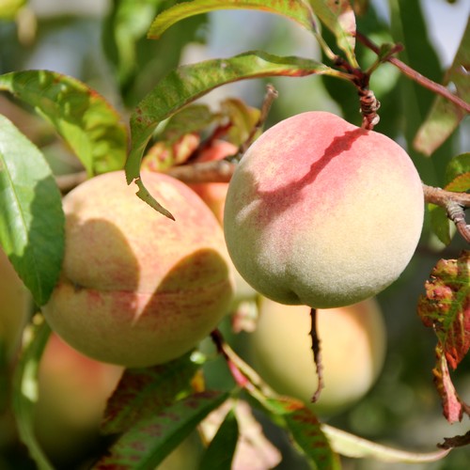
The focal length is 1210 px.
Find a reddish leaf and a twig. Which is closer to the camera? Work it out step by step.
Reddish leaf: at (147, 393), depth ≈ 52.1 cm
Twig: at (316, 354), depth ≈ 44.9 cm
Comparison: 44.9 < 52.1
Closer: twig
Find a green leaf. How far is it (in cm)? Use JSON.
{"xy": [199, 86], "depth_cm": 39.7}
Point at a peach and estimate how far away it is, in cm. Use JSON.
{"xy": [323, 211], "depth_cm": 40.0}
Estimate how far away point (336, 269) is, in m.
0.399
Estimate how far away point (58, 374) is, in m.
0.681
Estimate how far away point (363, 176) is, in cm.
40.4
